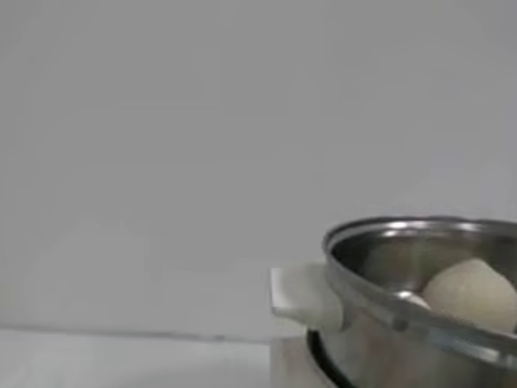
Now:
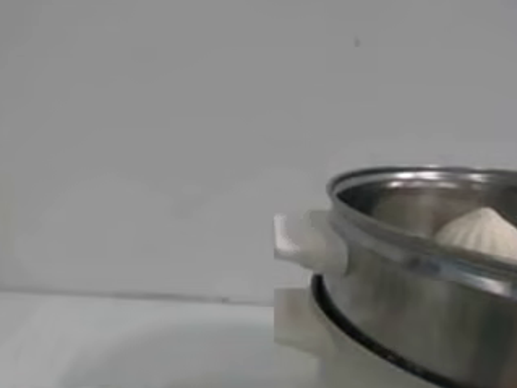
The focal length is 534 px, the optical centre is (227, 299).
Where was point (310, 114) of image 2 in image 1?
[305, 159]
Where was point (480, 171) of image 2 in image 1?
[471, 220]
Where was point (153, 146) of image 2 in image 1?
[151, 188]
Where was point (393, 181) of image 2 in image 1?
[387, 230]
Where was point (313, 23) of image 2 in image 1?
[308, 73]
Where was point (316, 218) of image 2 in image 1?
[312, 272]
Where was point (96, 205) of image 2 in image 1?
[94, 244]
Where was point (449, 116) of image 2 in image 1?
[440, 161]
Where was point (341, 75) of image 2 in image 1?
[335, 122]
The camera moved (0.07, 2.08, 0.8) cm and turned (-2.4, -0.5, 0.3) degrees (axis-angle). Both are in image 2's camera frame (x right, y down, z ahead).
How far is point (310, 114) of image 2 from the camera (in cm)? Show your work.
Same point in image 1: (305, 159)
Lens distortion: small
Corrected for the turn = (305, 159) rotated by (2.4, 0.5, -0.3) degrees = (310, 134)
Parallax in y = 134 - 114 = 20 px
Pixels from centre = 134 - 299 = -165 px
Depth = (focal length * move down - pixels from centre * move ahead) / parallax = (534 * 2.08 - (-165) * 0.8) / 20 = (1110.72 - (-132)) / 20 = 1242.72 / 20 = 62.1 cm
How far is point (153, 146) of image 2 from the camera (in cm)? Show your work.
Same point in image 1: (151, 188)
Lens distortion: small
Corrected for the turn = (151, 188) rotated by (2.4, 0.5, -0.3) degrees = (154, 165)
Parallax in y = 165 - 146 = 19 px
Pixels from centre = 165 - 299 = -134 px
Depth = (focal length * move down - pixels from centre * move ahead) / parallax = (534 * 2.08 - (-134) * 0.8) / 19 = (1110.72 - (-107.2)) / 19 = 1217.92 / 19 = 64.1 cm
